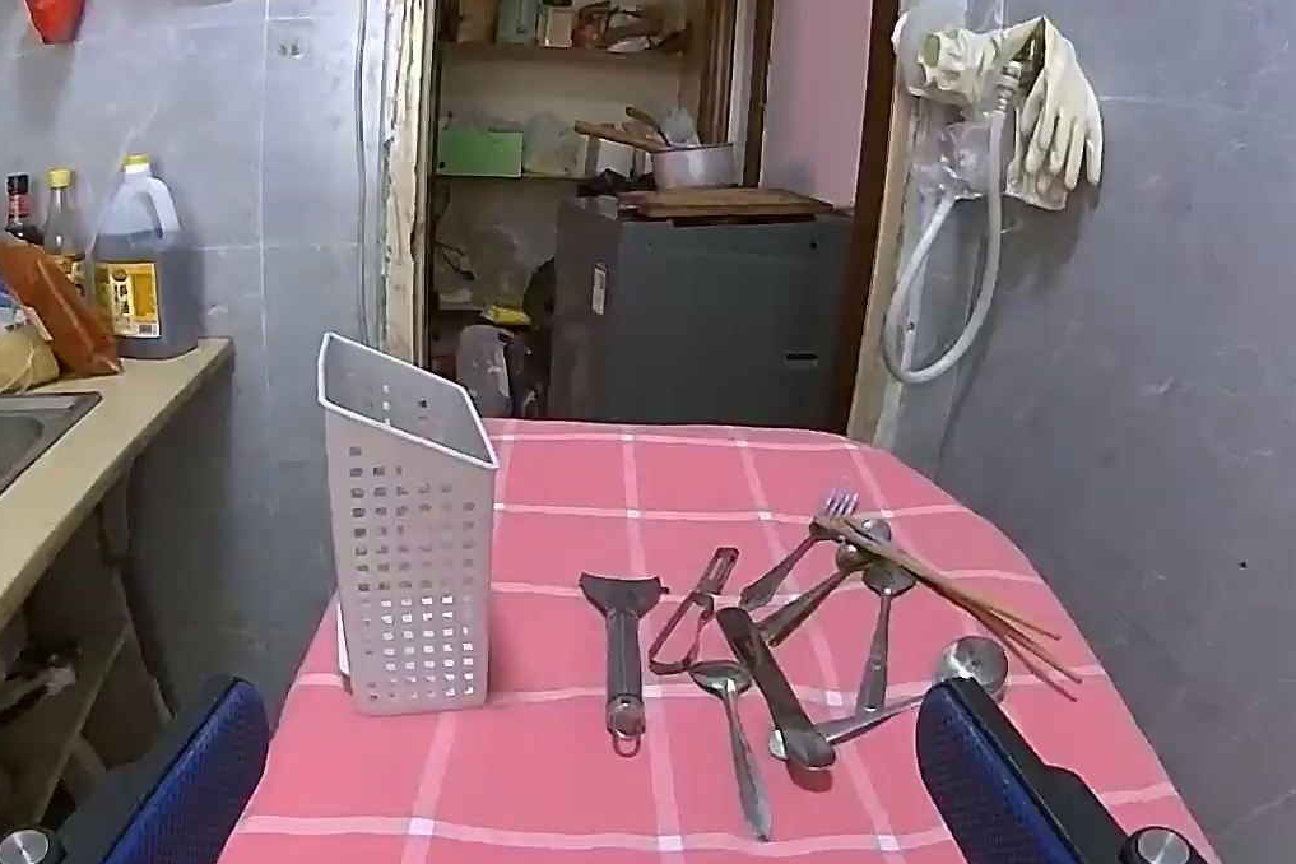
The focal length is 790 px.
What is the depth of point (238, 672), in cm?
114.1
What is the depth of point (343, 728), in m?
0.354
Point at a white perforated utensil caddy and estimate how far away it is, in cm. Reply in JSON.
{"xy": [410, 453], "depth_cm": 31.6}
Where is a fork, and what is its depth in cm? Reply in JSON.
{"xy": [842, 498], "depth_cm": 60.6}
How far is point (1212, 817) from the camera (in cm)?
57.1
